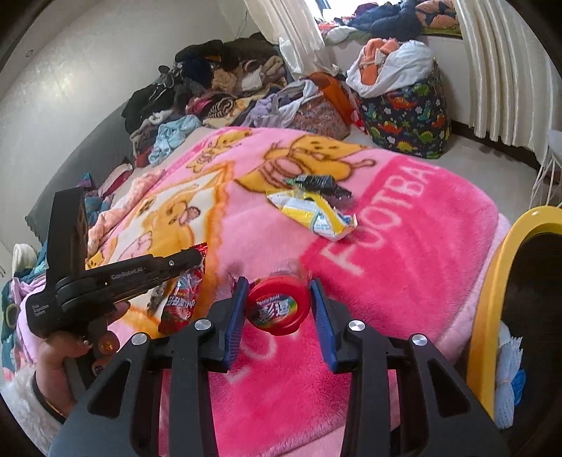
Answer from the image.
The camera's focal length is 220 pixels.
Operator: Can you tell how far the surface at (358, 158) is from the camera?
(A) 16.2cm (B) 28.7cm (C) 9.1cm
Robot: (B)
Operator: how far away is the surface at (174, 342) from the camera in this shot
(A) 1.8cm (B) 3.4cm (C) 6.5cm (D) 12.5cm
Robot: (C)
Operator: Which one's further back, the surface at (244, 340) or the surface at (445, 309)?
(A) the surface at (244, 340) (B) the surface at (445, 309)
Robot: (A)
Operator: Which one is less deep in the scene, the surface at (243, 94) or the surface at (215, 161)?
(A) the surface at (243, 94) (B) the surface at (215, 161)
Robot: (B)
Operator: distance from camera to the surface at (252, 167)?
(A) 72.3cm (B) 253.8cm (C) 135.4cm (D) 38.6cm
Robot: (D)
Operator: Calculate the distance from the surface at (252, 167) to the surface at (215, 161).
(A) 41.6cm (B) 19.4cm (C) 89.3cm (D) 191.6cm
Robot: (B)
